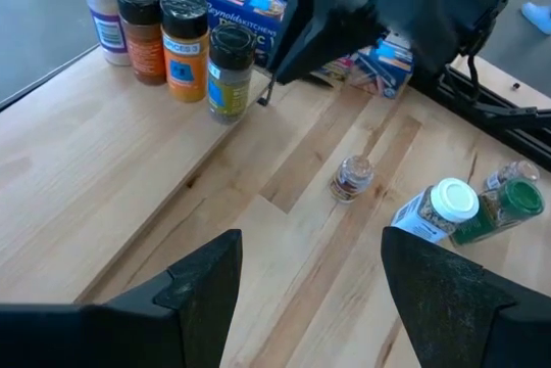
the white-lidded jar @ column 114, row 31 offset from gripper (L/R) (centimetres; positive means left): 18.8
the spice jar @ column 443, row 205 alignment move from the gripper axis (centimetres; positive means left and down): [-15.3, 7.5]
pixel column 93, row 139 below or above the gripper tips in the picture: above
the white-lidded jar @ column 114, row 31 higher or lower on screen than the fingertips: higher
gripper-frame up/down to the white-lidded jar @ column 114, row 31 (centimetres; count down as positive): -9.2
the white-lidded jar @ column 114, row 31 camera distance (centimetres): 35.3
